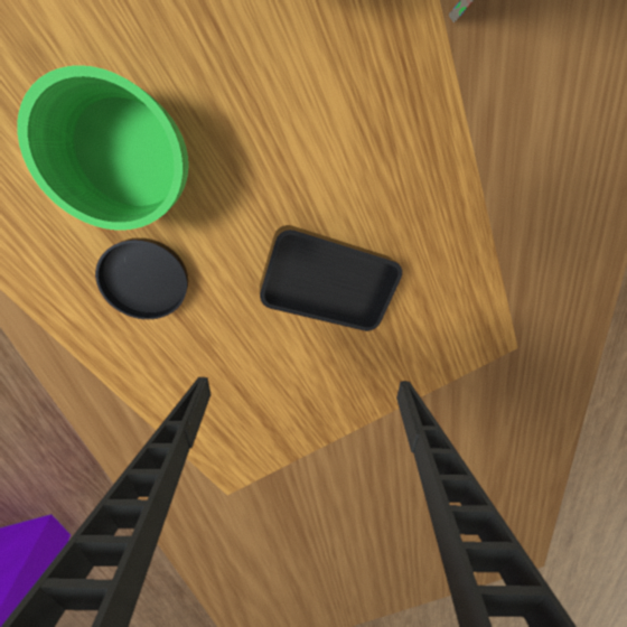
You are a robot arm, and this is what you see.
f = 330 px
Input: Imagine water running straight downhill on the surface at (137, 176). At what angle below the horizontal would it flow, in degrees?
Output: 0
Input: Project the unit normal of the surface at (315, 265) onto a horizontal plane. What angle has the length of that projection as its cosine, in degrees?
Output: 90
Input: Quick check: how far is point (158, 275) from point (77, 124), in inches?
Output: 4
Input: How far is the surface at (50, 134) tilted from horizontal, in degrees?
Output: 86
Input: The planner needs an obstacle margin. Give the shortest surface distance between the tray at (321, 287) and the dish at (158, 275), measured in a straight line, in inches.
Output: 2
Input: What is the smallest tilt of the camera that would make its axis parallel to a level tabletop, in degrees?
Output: 62
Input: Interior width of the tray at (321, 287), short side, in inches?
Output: 2
